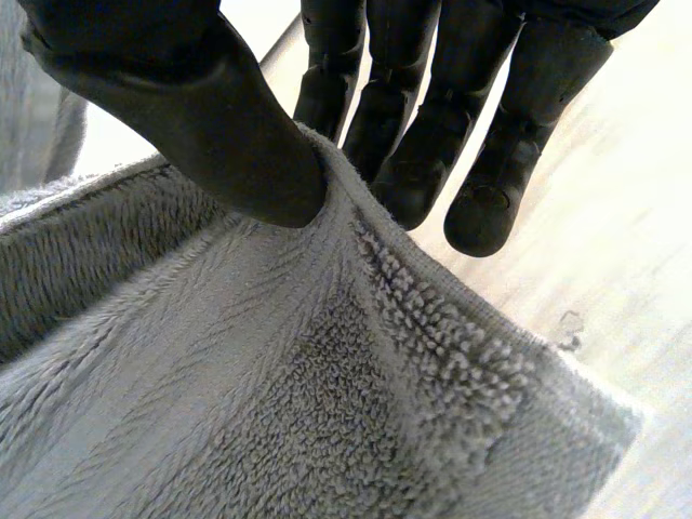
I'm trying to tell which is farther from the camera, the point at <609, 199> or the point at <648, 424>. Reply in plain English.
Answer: The point at <609, 199> is further away.
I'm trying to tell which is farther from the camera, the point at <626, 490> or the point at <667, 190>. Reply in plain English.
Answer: The point at <667, 190> is further away.
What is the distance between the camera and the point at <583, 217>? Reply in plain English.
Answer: Depth: 50.4cm.
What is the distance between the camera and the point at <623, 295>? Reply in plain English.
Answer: About 45.8cm from the camera.
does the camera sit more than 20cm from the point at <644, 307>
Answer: yes
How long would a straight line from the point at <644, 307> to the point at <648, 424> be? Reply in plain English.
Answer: Best guess: 11.7cm.
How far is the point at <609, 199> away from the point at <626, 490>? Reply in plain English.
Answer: Roughly 30.9cm in a straight line.
